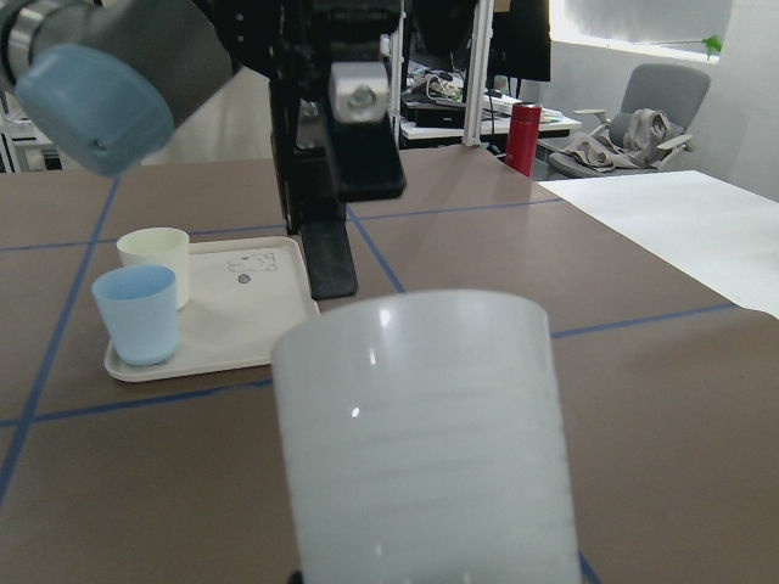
<question>I'm curious how long the pale blue cup is.
[A] 35 centimeters
[B] 66 centimeters
[C] 19 centimeters
[D] 10 centimeters</question>
<answer>D</answer>
